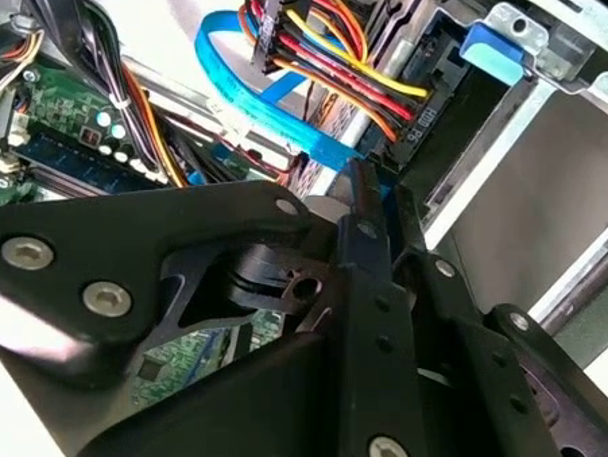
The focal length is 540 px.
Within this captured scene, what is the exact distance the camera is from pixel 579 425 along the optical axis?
0.323 feet

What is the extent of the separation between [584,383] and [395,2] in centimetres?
16.1

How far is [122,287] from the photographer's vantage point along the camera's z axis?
0.076m

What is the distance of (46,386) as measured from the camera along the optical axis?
71 millimetres

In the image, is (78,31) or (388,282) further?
(78,31)

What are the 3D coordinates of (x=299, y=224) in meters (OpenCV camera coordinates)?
(-0.001, -0.001, 0.112)

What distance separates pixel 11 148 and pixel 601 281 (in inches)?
11.40

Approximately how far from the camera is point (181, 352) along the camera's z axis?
0.391 meters

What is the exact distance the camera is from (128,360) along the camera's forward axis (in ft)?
0.240

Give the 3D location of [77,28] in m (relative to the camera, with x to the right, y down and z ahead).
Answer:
(-0.082, -0.072, 0.198)

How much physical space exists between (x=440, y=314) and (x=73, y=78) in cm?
27.0

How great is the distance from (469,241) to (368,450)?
229mm

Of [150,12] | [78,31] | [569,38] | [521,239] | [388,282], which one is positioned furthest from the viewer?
[150,12]

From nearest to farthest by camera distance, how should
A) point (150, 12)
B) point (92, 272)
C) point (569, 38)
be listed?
point (92, 272)
point (569, 38)
point (150, 12)

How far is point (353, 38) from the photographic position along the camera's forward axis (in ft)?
0.629

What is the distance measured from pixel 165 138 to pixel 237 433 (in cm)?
20.7

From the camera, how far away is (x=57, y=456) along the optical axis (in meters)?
0.066

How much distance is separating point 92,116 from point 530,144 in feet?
0.771

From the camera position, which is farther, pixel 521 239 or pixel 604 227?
pixel 521 239

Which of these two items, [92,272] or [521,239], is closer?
[92,272]

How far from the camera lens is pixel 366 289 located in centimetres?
9.6

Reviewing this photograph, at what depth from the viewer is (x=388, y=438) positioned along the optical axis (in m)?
0.068

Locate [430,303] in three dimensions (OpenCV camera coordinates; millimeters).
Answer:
(27, 16, 111)
